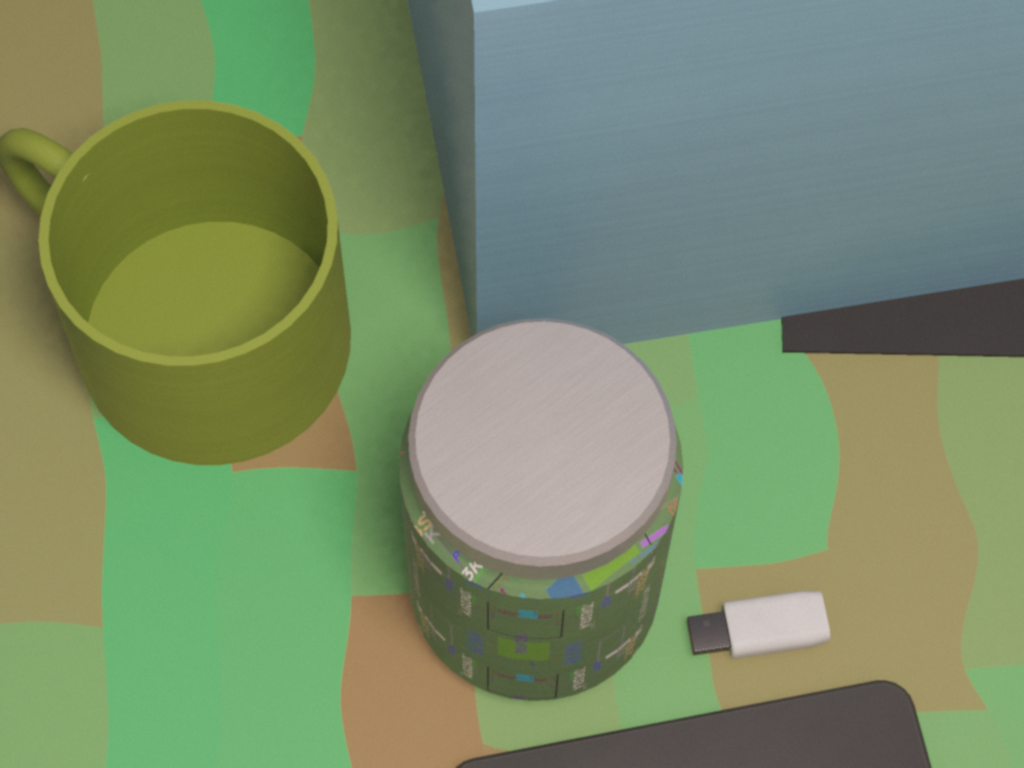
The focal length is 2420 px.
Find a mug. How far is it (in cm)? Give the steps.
Pixel: (193, 275)
Edges: (140, 110), (271, 451)
Size in pixels = √((271 - 140)² + (451 - 110)²) = 365 px
Physical size ≈ 12.0 cm
Depth = focal length × physical size / size in pixels = 2420 × 12.0 / 365 = 79.6 cm
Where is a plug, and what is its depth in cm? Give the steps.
Pixel: (761, 625)
Edges: (689, 636), (826, 616)
Size in pixels = √((826 - 689)² + (636 - 616)²) = 138 px
Physical size ≈ 4.4 cm
Depth = focal length × physical size / size in pixels = 2420 × 4.4 / 138 = 77.2 cm
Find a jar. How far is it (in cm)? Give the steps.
Pixel: (538, 507)
Edges: (403, 518), (678, 500)
Size in pixels = √((678 - 403)² + (518 - 500)²) = 276 px
Physical size ≈ 7.8 cm
Depth = focal length × physical size / size in pixels = 2420 × 7.8 / 276 = 68.4 cm
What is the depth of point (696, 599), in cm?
78.2
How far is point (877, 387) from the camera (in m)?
0.81
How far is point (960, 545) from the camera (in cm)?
79.1
